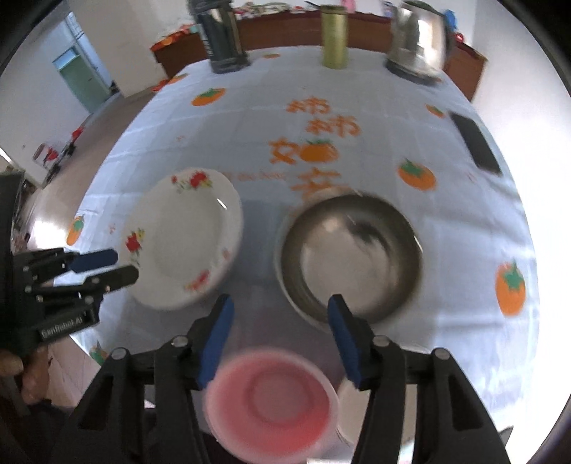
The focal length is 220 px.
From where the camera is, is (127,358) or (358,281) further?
(358,281)

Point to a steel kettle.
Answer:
(418, 43)

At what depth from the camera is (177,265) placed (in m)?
0.25

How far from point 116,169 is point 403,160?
0.58m

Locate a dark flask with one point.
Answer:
[223, 39]

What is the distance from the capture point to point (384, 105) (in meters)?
0.33

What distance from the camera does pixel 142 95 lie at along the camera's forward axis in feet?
8.47

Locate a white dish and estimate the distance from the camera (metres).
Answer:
(352,396), 0.175 metres

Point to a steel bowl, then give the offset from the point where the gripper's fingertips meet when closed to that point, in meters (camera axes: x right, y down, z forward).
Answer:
(350,257), offset (0.067, -0.024, 0.072)

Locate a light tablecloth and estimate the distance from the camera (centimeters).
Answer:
[357,107], 32.9 centimeters

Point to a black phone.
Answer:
(476, 143)

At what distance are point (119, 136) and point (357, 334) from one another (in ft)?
10.94

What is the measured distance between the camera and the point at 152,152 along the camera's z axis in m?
0.37

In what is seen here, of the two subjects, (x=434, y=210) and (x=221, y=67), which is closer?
(x=434, y=210)

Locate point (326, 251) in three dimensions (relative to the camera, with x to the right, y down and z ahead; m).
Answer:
(0.045, 0.007, 0.207)

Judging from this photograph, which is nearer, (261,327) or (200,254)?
(261,327)

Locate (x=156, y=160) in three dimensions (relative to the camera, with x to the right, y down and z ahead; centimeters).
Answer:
(-24.2, -16.4, 35.9)

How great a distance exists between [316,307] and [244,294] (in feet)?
0.29

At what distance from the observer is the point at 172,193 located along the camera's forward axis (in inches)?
10.56

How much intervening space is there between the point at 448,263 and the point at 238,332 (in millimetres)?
260

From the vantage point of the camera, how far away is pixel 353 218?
0.657 feet

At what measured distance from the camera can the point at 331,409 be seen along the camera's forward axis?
0.434 feet

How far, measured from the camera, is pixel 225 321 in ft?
0.33
